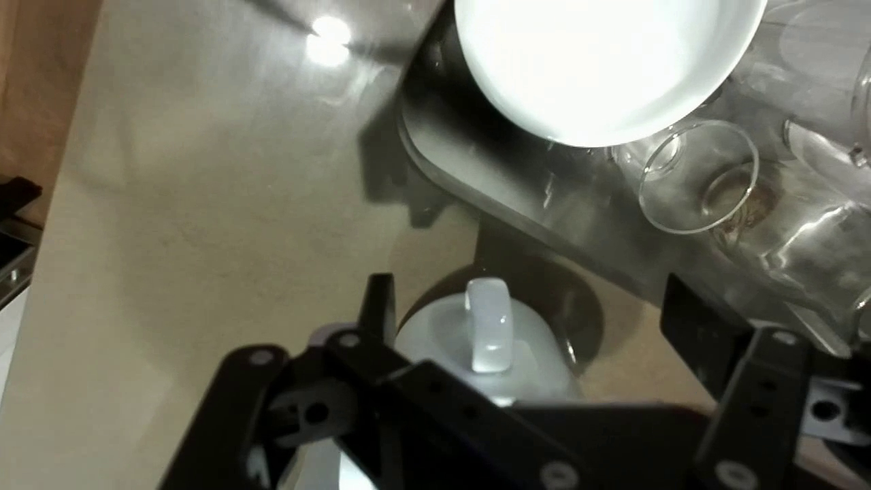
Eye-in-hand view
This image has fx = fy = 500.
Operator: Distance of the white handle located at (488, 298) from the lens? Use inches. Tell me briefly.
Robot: That's 6 inches.
